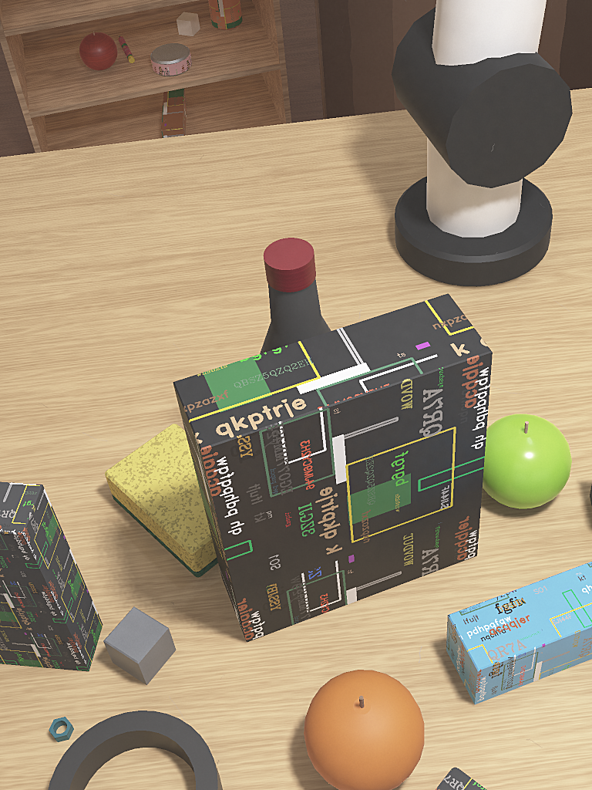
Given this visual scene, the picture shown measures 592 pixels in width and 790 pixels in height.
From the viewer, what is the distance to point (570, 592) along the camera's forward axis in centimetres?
64.4

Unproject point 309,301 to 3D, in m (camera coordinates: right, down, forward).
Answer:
(0.008, -0.056, 0.616)

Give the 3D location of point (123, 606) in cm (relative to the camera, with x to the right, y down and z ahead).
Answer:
(-12.1, 14.8, 71.8)

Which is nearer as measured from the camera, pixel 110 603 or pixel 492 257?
pixel 110 603

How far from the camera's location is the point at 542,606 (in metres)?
0.638

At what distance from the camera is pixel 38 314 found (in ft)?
3.084

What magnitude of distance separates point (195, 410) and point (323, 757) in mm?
211

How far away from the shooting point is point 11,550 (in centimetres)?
58.4

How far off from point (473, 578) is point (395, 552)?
0.068m

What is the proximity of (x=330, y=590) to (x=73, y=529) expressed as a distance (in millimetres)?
210

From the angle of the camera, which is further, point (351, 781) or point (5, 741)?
point (5, 741)

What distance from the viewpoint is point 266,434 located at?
1.815 ft

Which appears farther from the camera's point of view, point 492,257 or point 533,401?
point 492,257

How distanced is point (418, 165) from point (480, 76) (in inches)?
10.72

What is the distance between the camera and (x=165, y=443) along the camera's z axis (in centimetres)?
77.5

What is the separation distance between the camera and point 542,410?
808 mm

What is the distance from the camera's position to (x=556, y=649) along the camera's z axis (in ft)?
2.069
